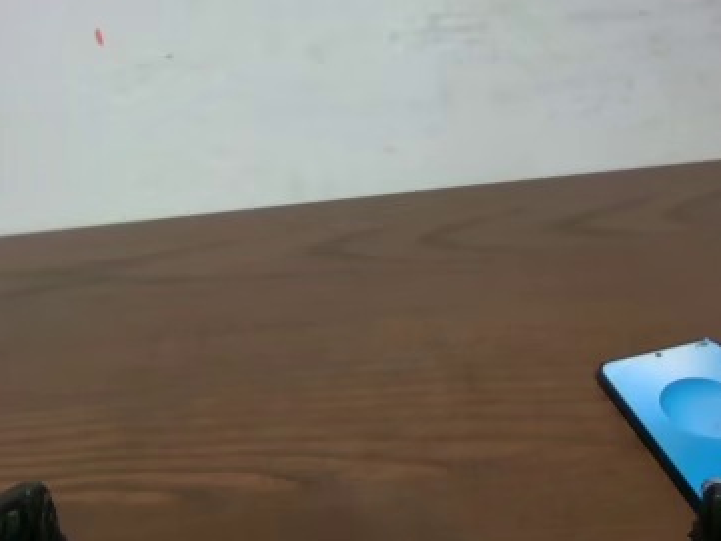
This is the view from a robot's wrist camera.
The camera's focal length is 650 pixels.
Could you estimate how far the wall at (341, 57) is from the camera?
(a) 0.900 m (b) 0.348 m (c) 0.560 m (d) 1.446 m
(c) 0.560 m

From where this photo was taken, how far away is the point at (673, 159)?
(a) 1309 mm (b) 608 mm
(b) 608 mm

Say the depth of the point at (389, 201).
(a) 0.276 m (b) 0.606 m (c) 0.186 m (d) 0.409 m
(b) 0.606 m

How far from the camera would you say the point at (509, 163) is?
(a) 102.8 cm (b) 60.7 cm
(b) 60.7 cm

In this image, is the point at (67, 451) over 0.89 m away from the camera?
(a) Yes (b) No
(b) No

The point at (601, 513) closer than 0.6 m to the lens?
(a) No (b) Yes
(b) Yes

